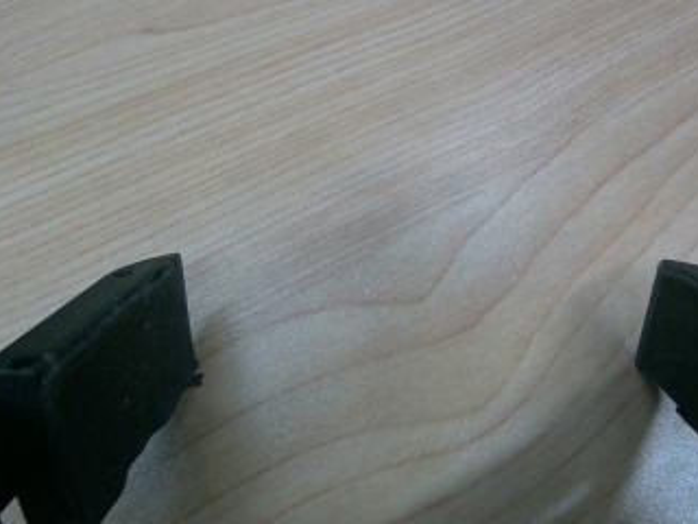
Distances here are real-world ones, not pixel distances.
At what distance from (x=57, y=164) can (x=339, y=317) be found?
3.48 inches

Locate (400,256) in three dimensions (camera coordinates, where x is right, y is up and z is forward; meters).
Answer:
(0.013, 0.001, 0.117)

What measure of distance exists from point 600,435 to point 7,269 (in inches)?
5.63

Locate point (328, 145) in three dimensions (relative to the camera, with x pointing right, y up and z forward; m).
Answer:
(-0.006, 0.032, 0.132)

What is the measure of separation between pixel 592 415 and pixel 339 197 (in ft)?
0.258

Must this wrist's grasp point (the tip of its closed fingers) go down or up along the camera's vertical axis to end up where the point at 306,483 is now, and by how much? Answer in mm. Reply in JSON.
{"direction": "down", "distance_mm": 38}

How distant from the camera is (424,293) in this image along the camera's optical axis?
0.113 meters

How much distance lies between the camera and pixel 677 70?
141 millimetres

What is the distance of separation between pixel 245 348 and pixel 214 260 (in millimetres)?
24

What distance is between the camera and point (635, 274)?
114 mm

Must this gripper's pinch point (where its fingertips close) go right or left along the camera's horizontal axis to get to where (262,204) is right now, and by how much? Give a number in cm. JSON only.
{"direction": "left", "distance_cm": 3.7}

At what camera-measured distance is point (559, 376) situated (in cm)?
10.4

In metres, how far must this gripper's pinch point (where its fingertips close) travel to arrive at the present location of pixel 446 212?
0.024

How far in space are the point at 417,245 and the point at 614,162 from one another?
0.061 meters

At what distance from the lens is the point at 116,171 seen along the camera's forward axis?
0.130 metres

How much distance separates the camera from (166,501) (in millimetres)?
95

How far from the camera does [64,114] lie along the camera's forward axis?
0.454ft

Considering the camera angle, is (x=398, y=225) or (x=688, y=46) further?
(x=688, y=46)

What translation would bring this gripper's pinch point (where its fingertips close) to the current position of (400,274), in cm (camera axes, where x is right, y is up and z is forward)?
(-0.2, 0.5, 0.2)

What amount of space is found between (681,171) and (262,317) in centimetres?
11.9

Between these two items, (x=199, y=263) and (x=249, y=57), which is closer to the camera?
(x=199, y=263)

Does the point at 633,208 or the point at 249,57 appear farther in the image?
the point at 249,57

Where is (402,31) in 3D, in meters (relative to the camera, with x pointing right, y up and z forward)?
(0.017, 0.073, 0.150)

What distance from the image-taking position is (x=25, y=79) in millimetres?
145

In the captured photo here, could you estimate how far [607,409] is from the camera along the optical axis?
0.330ft
